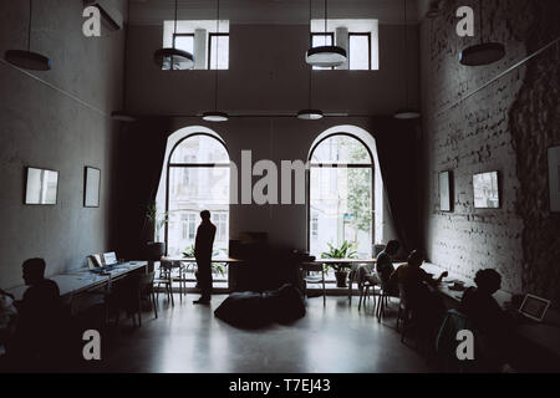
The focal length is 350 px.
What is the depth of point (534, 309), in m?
3.303
